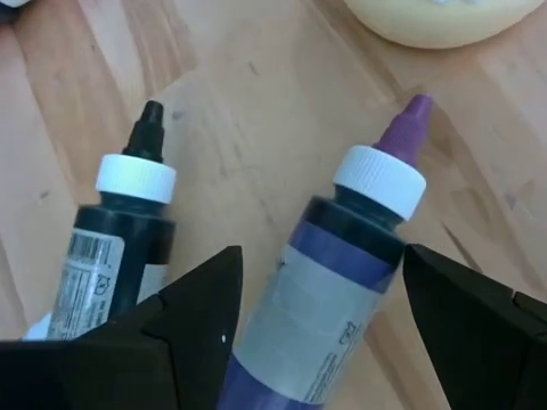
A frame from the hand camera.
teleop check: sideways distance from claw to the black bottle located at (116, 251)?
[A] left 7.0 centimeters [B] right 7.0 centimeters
[A] left 7.0 centimeters
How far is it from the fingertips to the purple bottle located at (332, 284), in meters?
0.008 meters
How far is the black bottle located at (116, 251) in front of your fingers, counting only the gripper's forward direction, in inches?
0.6 inches
